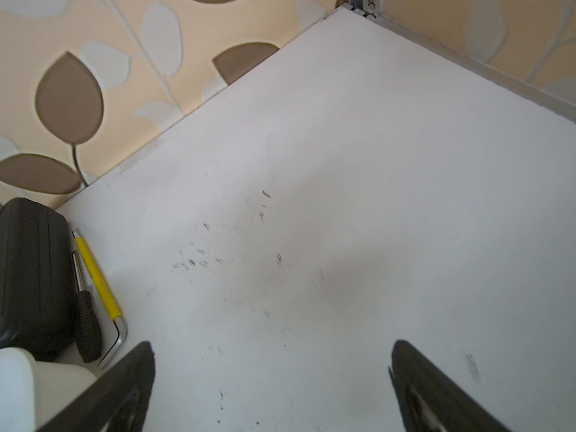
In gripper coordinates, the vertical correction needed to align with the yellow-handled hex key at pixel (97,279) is 3.6 in down.
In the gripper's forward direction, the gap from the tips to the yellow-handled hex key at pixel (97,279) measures 5.9 in.
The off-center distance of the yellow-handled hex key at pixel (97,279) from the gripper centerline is 7.5 in left.
